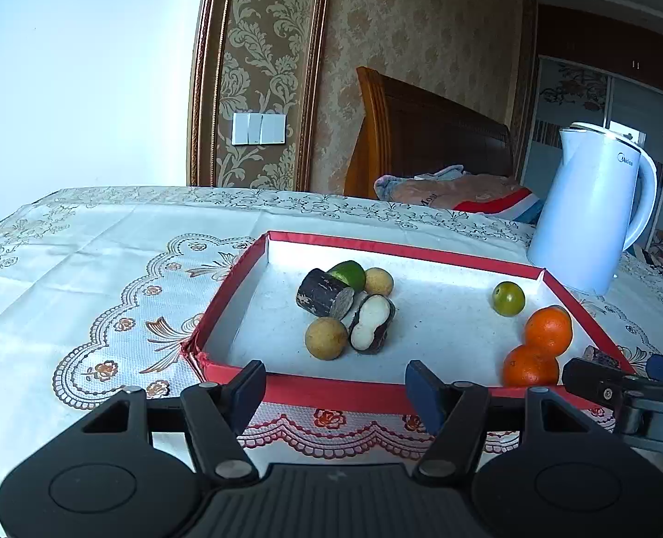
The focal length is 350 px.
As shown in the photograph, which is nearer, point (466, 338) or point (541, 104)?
point (466, 338)

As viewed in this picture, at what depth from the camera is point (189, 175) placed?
2.675 feet

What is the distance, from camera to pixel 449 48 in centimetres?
148.9

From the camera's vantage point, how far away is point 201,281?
0.308 metres

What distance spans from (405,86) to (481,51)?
0.994m

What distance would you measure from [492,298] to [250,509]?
339 millimetres

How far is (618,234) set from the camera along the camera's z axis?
0.368 meters

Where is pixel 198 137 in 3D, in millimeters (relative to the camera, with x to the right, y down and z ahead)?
(-334, -333, 788)

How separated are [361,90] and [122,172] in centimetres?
87.3

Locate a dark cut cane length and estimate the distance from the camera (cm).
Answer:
(323, 294), 25.7 cm

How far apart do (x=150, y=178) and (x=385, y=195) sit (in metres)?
0.758

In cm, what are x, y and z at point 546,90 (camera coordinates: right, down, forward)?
(224.5, -191.6, 277.9)

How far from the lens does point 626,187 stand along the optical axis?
1.120ft

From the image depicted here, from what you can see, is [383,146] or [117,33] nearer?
[117,33]

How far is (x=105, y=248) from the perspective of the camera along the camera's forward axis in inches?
13.61

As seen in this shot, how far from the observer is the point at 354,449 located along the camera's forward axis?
0.554ft

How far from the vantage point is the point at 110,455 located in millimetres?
54

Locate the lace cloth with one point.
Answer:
[85, 272]
